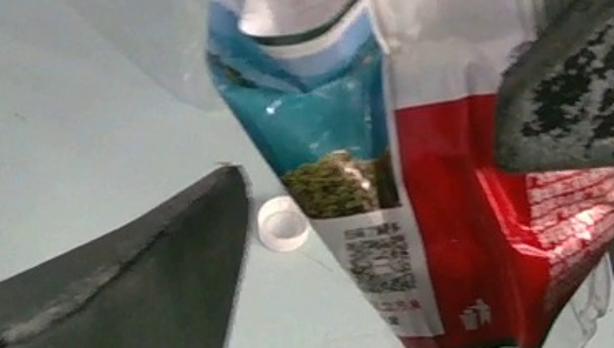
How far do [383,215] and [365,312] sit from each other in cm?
32.0

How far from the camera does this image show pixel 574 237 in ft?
0.322

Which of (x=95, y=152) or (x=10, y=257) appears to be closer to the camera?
(x=10, y=257)

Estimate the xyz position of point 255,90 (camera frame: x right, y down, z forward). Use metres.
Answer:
(-0.006, -0.011, 0.097)

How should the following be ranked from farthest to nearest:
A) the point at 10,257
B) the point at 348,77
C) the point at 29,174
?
the point at 29,174
the point at 10,257
the point at 348,77

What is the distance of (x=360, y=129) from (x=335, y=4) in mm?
17

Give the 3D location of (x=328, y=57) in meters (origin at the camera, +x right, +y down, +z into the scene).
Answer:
(0.003, -0.015, 0.094)

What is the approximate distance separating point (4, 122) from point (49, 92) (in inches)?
1.32

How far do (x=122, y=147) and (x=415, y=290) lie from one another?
0.388 m

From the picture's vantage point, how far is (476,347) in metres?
0.111

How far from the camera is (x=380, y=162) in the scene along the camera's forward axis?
9.8 centimetres

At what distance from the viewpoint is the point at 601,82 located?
3.17 inches

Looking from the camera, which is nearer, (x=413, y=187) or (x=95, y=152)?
(x=413, y=187)

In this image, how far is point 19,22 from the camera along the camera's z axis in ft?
1.750

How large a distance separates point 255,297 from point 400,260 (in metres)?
0.317

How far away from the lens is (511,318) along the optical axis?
105mm

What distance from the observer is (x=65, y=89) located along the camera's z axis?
0.499m

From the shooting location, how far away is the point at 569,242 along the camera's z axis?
0.321ft

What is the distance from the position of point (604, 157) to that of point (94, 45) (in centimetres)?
48.4

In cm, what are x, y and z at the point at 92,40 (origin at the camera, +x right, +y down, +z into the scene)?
(-14.8, -9.5, 52.8)

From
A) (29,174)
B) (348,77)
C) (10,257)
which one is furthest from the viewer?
(29,174)

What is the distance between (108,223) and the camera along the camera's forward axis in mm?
438
